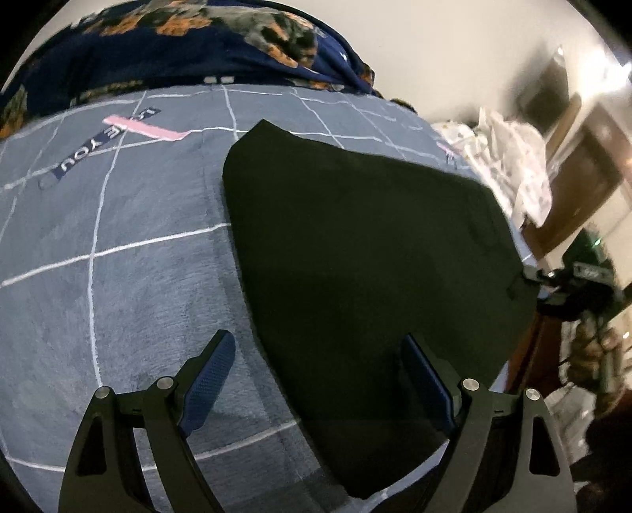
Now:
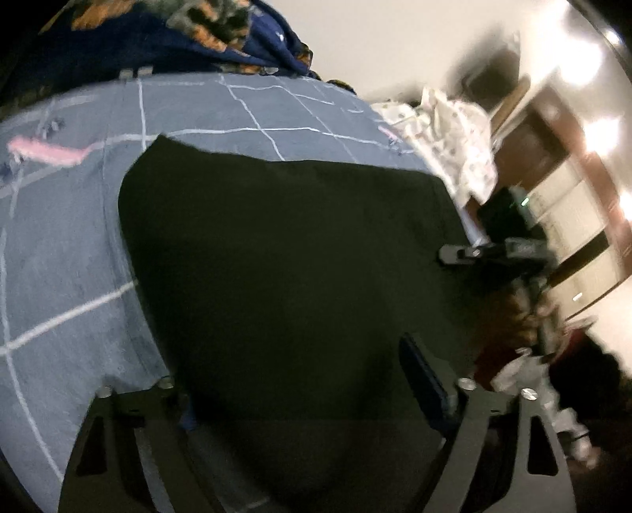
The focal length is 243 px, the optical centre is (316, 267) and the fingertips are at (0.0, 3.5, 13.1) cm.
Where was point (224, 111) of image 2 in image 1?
[300, 118]
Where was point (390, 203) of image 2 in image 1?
[446, 204]
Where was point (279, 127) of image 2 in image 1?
[347, 135]
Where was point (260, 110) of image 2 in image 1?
[330, 120]
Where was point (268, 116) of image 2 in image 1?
[337, 126]
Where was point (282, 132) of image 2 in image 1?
[350, 140]
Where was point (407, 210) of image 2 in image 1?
[461, 213]
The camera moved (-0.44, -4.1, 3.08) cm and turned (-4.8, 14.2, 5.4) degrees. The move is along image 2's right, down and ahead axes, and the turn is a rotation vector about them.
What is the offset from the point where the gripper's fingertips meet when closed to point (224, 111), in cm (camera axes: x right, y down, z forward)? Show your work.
In image 1: (300, 118)
Lens distortion: too large to triangulate
Estimated depth ~ 21.0 cm
Right of the camera ~ -10.0 cm
Down from the camera ~ -17.0 cm
Offset = (right, down, depth) - fingertips = (-10.0, -17.0, 21.0) - (0.0, 3.5, 13.1) = (-10.0, -20.5, 7.9) cm
Is that point where the fingertips would close? no
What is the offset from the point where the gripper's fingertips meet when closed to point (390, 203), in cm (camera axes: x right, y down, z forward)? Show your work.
In image 1: (446, 204)
Lens distortion: too large to triangulate
Estimated depth ~ 20.3 cm
Right of the camera ~ 6.6 cm
Down from the camera ~ -5.6 cm
Offset = (right, down, depth) - fingertips = (6.6, -5.6, 20.3) - (0.0, 3.5, 13.1) = (6.6, -9.1, 7.2) cm
Is that point where the fingertips would close? no
